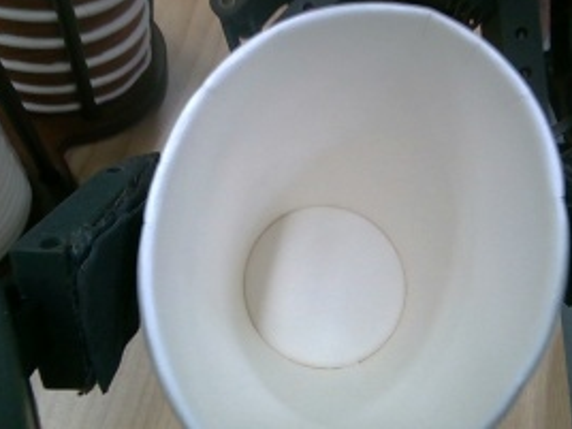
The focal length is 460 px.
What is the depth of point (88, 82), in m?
0.21
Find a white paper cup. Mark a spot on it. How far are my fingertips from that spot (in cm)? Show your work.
Where the fingertips would meet: pixel (345, 199), depth ~ 11.2 cm
White paper cup: pixel (355, 246), depth ~ 13.1 cm
Forward = object depth - fingertip depth = 13.1 - 11.2 = 1.9 cm
Right of the fingertips ~ 0.5 cm
Down from the fingertips ~ 1.5 cm
Distance = sqrt(forward**2 + right**2 + down**2) = sqrt(1.9**2 + 0.5**2 + 1.5**2) = 2.5 cm
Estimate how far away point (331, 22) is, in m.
0.08
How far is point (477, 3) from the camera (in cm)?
11.1
